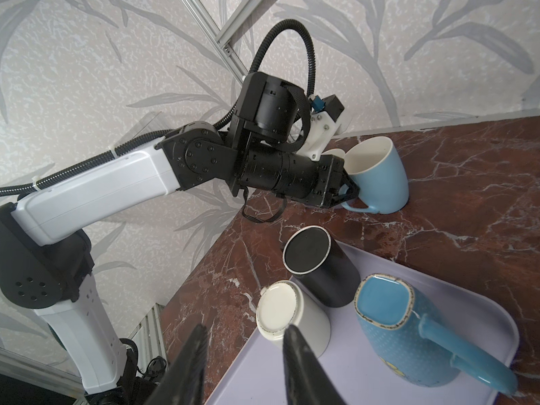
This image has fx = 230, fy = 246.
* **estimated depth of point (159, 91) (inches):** 25.5
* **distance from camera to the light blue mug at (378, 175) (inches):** 14.4
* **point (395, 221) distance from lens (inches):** 16.1
